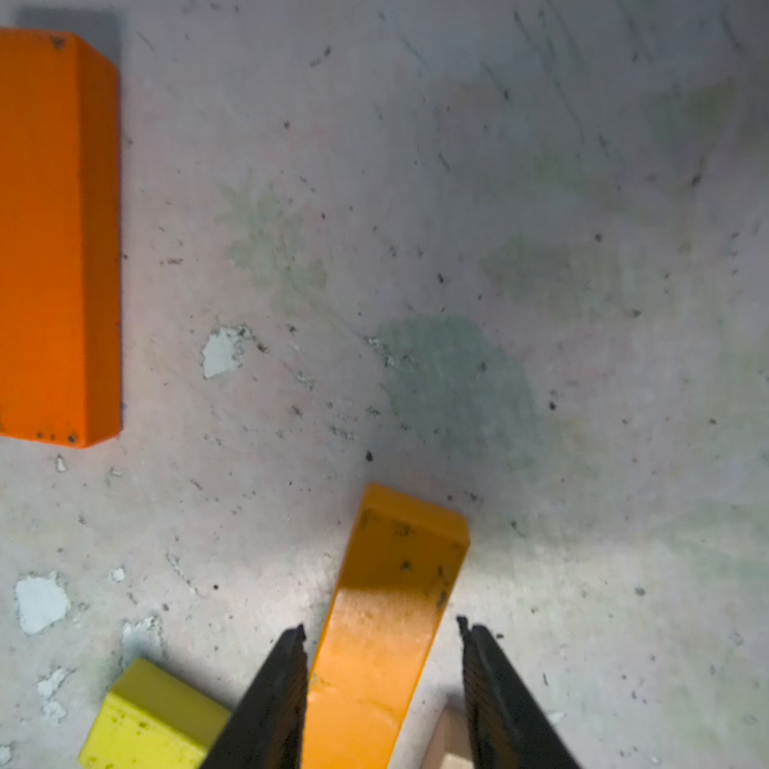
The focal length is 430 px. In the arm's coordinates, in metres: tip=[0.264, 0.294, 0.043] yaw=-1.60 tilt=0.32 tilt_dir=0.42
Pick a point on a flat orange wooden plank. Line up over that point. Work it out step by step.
Flat orange wooden plank: pixel (387, 585)
Where the gripper would land: (384, 601)
Error right in the image ≈ 0.001 m
Error up in the image ≈ 0.004 m
Image right, in the arm's axes = (cos(yaw), sin(yaw)) = (cos(-1.60), sin(-1.60)) = (-0.029, -1.000)
Image up, in the arm's axes = (-sin(yaw), cos(yaw)) = (1.000, -0.029)
Move = error right × image right + error up × image up = 0.001 × (-0.029, -1.000) + 0.004 × (1.000, -0.029) = (0.004, -0.001) m
New position = tip + move = (0.264, 0.294) + (0.004, -0.001) = (0.268, 0.293) m
Length of the move = √(0.004² + (-0.001)²) = 0.004 m
Already lined up (within 0.02 m)? 0.004 < 0.02, so yes
